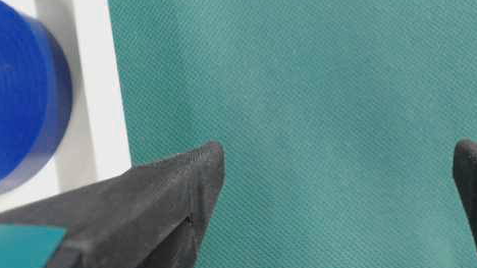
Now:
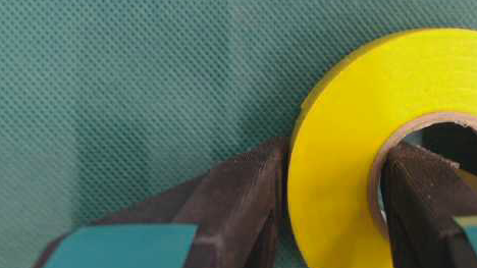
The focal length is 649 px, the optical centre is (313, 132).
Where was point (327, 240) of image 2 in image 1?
out of view
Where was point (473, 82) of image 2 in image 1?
out of view
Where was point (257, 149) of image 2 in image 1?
on the gripper
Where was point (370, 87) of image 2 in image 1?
out of view
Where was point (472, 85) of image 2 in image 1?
out of view
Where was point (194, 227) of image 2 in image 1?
on the gripper
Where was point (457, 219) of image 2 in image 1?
on the gripper
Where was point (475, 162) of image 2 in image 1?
out of view
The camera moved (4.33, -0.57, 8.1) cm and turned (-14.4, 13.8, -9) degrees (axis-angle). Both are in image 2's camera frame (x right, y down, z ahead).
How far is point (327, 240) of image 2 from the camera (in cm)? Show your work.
In image 1: out of view, so can't triangulate
Estimated depth ≈ 14.0 cm
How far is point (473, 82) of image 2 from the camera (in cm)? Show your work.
In image 1: out of view, so can't triangulate
Estimated depth ≈ 13.6 cm
